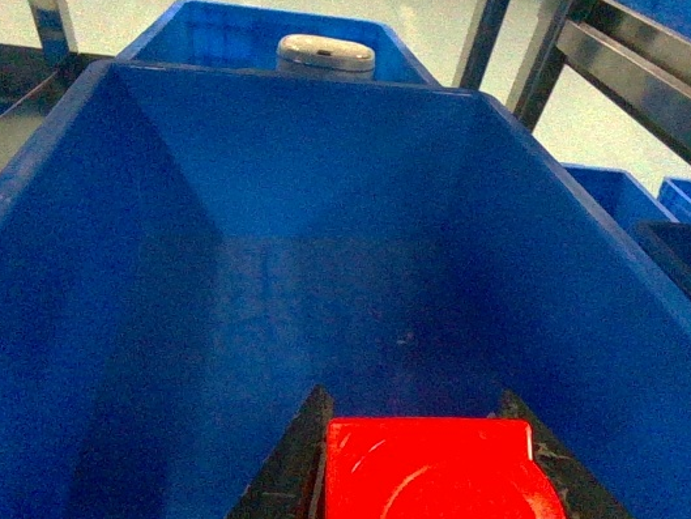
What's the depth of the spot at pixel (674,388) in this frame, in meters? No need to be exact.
0.25

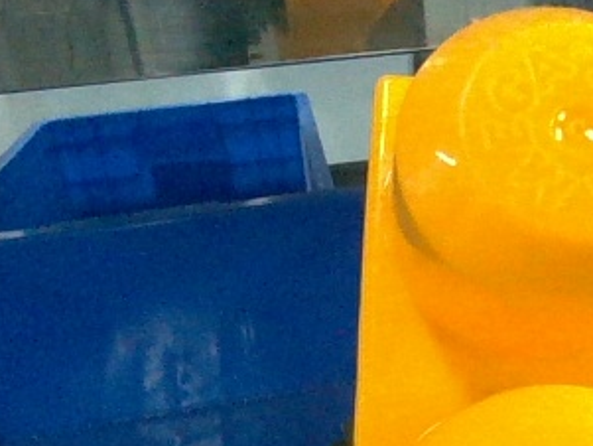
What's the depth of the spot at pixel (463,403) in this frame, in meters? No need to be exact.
0.07

